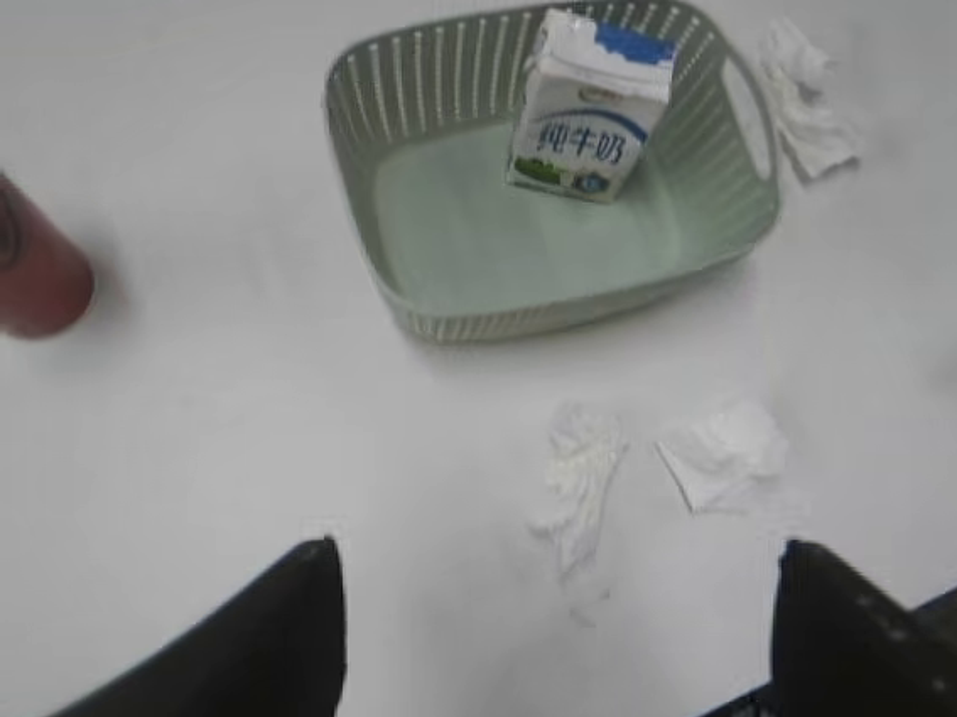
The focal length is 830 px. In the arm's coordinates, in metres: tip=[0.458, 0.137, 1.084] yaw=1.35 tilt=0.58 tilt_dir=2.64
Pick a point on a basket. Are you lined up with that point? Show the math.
Basket: at (478, 257)
Spot straight below the gripper: (439, 564)
Error right in the picture ≈ 0.015 m
Error up in the picture ≈ 0.168 m
Picture right, in the arm's axes = (cos(yaw), sin(yaw)) = (cos(1.35), sin(1.35)) = (0.219, 0.976)
Picture up, in the arm's axes = (-sin(yaw), cos(yaw)) = (-0.976, 0.219)
Move = error right · picture right + error up · picture up = 0.015 · (0.219, 0.976) + 0.168 · (-0.976, 0.219) = (-0.161, 0.051) m
Goal = tip + move = (0.458, 0.137) + (-0.161, 0.051) = (0.297, 0.188) m
Distance to move = √((-0.161)² + 0.051²) = 0.169 m
Lined up (within 0.02 m)? 0.169 ≥ 0.02, so no
